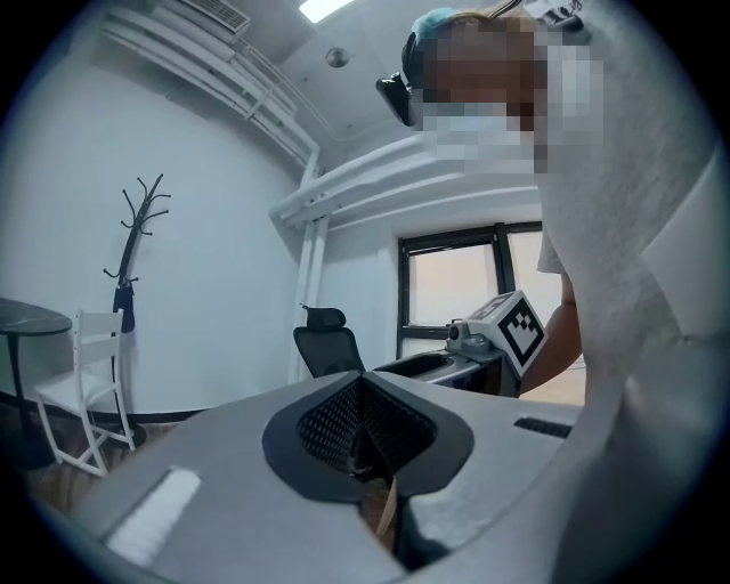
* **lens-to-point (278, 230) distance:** 1.73 m
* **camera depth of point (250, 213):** 1.44 m
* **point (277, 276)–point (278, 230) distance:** 0.51 m
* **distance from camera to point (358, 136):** 1.68 m
